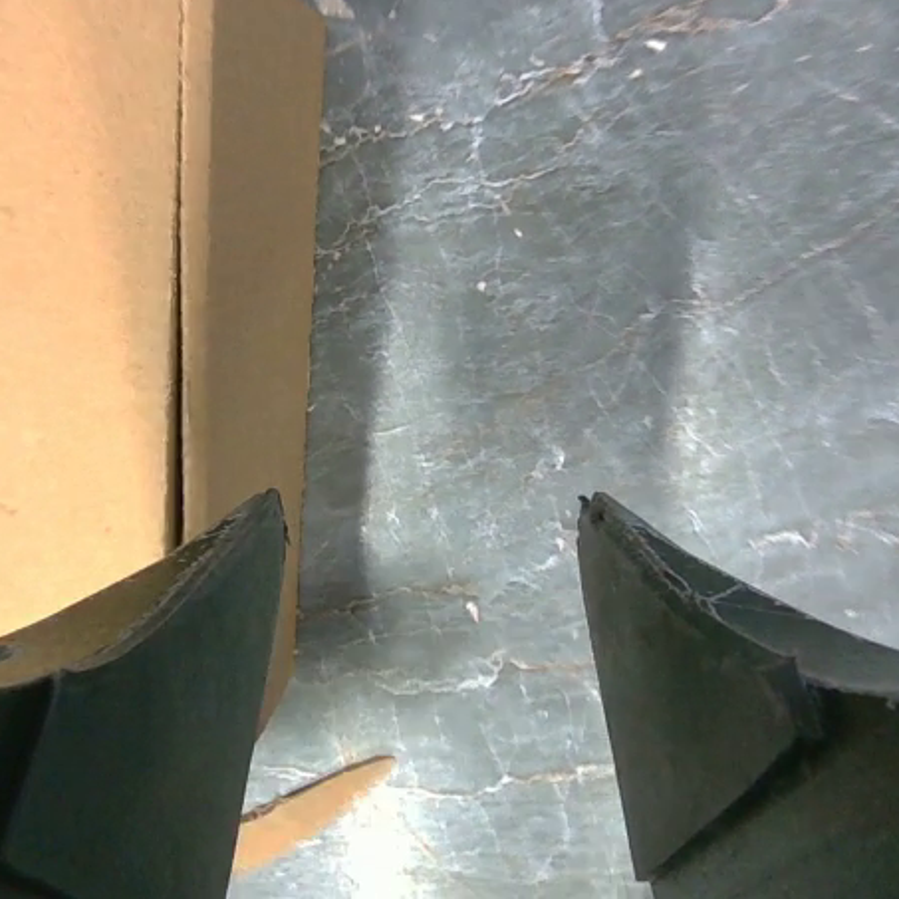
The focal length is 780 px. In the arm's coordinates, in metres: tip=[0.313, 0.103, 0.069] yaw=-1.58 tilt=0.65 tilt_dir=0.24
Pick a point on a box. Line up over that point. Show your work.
Box: at (62, 143)
Going straight down, the gripper lands at: (471, 430)
Gap right in the picture ~ -0.065 m
Gap up in the picture ~ 0.068 m
Picture right, in the arm's axes = (cos(yaw), sin(yaw)) = (cos(-1.58), sin(-1.58)) = (-0.009, -1.000)
Picture up, in the arm's axes = (-sin(yaw), cos(yaw)) = (1.000, -0.009)
Move = gap right * picture right + gap up * picture up = -0.065 * (-0.009, -1.000) + 0.068 * (1.000, -0.009) = (0.069, 0.064) m
Goal = tip + move = (0.313, 0.103) + (0.069, 0.064) = (0.382, 0.167) m
Distance to move = sqrt(0.069**2 + 0.064**2) = 0.094 m
Lined up before moving (within 0.02 m)? 0.094 >= 0.02, so no
